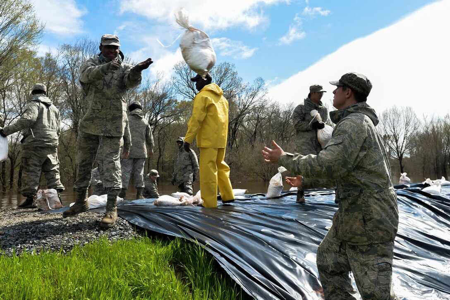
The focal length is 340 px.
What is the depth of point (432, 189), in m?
6.527
